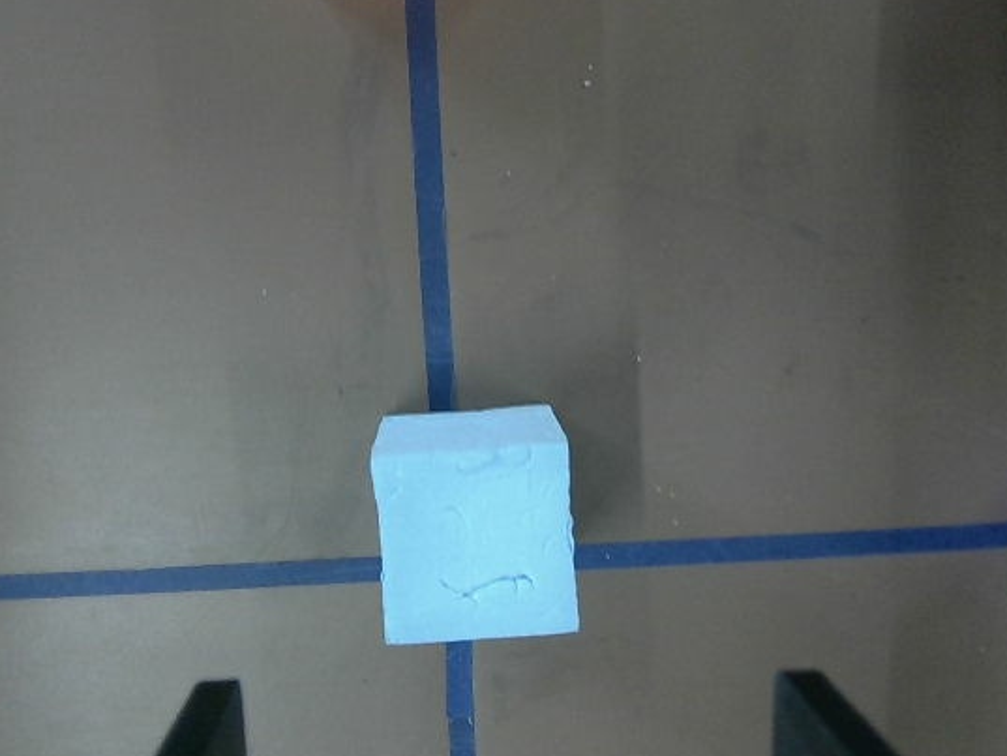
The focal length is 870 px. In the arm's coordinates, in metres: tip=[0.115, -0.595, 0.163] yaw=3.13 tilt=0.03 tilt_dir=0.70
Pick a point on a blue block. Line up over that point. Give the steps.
Blue block: at (473, 522)
Where the gripper would land: (488, 537)
Gap right in the image ≈ -0.004 m
Gap up in the image ≈ 0.004 m
Image right, in the arm's axes = (cos(yaw), sin(yaw)) = (cos(3.13), sin(3.13)) = (-1.000, 0.012)
Image up, in the arm's axes = (-sin(yaw), cos(yaw)) = (-0.012, -1.000)
Move = gap right × image right + gap up × image up = -0.004 × (-1.000, 0.012) + 0.004 × (-0.012, -1.000) = (0.004, -0.004) m
New position = tip + move = (0.115, -0.595) + (0.004, -0.004) = (0.119, -0.599) m
Distance to move = √(0.004² + (-0.004)²) = 0.006 m
Already lined up (within 0.02 m)? 0.006 < 0.02, so yes
